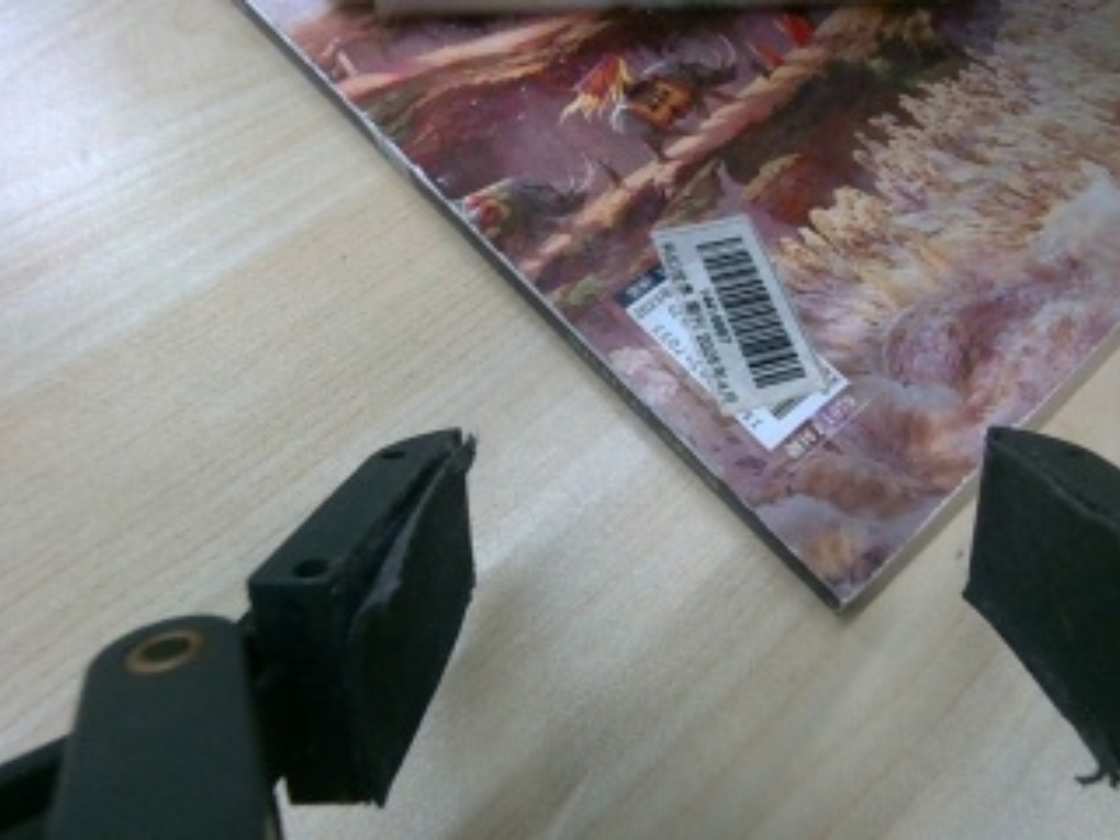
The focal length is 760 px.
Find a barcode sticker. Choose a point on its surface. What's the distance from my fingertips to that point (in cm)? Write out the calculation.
Where the fingertips would meet: at (730, 470), depth ≈ 11.4 cm
Barcode sticker: at (761, 365), depth ≈ 12.9 cm
Forward = object depth − fingertip depth = 12.9 − 11.4 = 1.5 cm
Right of the fingertips ≈ 0.7 cm
Down from the fingertips ≈ -1.7 cm
Straight-line distance = √(forward² + right² + down²) = √(1.5² + 0.7² + (-1.7)²) = 2.4 cm
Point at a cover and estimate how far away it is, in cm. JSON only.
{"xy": [925, 183], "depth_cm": 15.2}
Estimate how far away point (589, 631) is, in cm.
11.4
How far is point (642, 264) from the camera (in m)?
0.137
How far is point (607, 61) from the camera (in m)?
0.162
